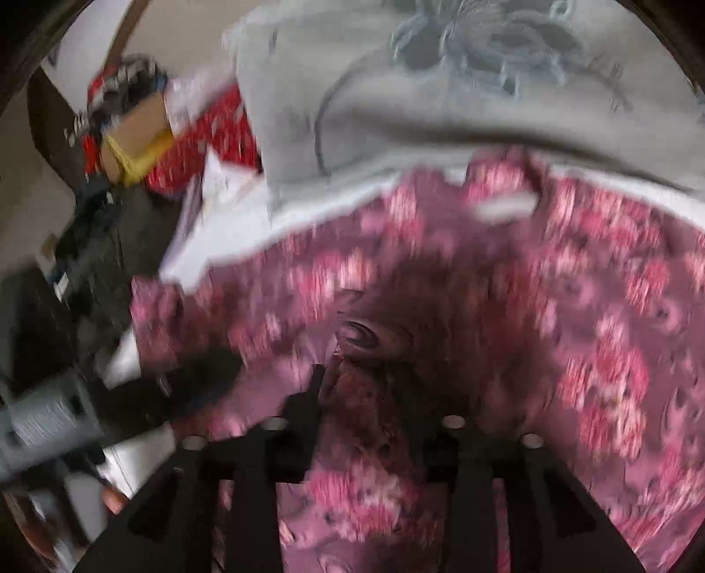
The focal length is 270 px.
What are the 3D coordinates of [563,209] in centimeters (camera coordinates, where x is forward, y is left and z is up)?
(12.7, -12.9, 5.8)

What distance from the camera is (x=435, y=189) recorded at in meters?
0.17

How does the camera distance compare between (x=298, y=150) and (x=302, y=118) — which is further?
(x=298, y=150)

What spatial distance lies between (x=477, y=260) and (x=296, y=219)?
21.4 centimetres

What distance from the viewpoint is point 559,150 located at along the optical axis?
0.481 ft

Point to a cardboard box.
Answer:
[136, 132]

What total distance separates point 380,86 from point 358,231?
5.08 inches

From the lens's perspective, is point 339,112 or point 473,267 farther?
point 339,112

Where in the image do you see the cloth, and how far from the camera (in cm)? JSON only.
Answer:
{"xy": [357, 339], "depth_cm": 14.5}

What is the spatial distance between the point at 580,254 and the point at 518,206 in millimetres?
50

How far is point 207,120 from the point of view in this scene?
43.2 cm

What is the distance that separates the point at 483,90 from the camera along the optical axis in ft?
0.46

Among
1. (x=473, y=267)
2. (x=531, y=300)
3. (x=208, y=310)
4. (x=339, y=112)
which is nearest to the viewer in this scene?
(x=531, y=300)

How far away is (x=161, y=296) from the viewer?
33.8cm

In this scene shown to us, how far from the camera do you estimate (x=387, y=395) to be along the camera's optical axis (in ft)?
0.41

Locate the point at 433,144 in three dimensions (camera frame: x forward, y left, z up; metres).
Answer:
(0.203, -0.067, 0.137)

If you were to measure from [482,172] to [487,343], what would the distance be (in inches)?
4.90

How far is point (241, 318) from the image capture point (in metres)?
0.21

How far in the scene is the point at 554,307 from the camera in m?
0.11
